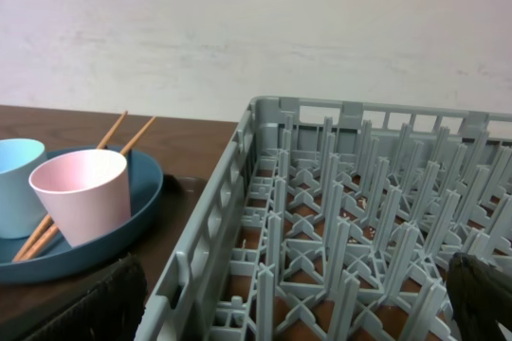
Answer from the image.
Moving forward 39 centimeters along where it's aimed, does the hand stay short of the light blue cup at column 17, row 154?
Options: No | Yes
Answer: No
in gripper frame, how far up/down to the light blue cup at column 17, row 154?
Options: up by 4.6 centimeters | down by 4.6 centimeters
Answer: down by 4.6 centimeters
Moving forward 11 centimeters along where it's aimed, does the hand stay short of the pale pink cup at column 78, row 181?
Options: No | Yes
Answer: Yes
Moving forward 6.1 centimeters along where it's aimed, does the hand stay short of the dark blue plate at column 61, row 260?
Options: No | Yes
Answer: Yes
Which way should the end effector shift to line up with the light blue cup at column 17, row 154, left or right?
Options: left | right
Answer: left
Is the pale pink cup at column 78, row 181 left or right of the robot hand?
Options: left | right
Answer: left
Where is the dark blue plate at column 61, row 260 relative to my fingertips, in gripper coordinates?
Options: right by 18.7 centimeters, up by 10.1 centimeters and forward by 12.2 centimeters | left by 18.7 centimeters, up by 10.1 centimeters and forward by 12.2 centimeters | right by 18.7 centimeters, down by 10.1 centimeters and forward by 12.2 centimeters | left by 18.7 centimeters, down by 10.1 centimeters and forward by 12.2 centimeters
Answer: left by 18.7 centimeters, down by 10.1 centimeters and forward by 12.2 centimeters
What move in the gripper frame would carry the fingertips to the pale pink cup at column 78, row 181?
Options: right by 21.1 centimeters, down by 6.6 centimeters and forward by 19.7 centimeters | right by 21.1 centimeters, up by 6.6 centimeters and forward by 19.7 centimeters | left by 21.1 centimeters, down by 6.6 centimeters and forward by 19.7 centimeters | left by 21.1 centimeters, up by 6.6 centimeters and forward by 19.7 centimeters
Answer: left by 21.1 centimeters, down by 6.6 centimeters and forward by 19.7 centimeters
